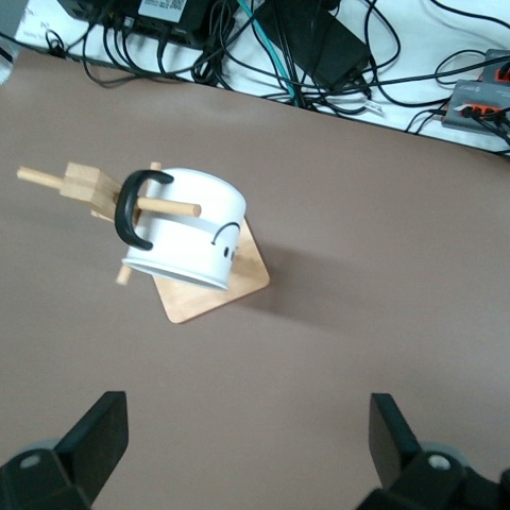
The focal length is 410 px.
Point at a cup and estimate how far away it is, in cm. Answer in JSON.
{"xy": [175, 247], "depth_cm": 32.6}
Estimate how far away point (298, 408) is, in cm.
58.1
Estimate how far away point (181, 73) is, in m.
0.653
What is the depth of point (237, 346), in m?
0.601
